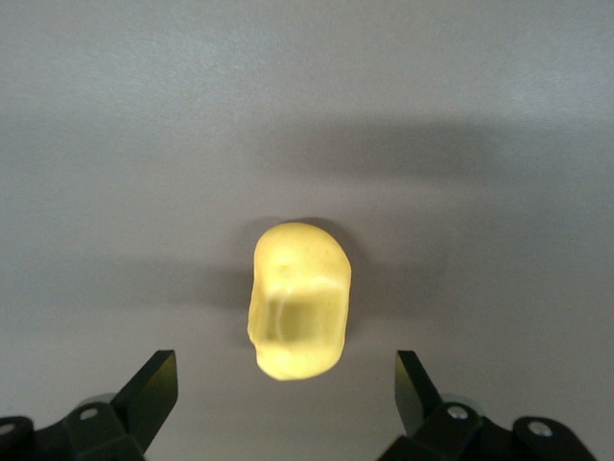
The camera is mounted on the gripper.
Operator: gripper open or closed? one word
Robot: Open
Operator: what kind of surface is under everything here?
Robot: A plain grey surface
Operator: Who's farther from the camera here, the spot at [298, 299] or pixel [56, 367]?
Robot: Pixel [56, 367].
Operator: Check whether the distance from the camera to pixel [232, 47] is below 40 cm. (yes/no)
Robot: Yes.
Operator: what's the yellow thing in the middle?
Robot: It's a smooth, rounded, oblong yellow lump, but I can't tell exactly what it is.
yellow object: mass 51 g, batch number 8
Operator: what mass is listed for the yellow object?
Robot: The yellow object's mass is listed as 51 g.
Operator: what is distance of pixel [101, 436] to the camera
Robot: 9.3 cm.
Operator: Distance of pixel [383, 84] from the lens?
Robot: 18.2 cm.
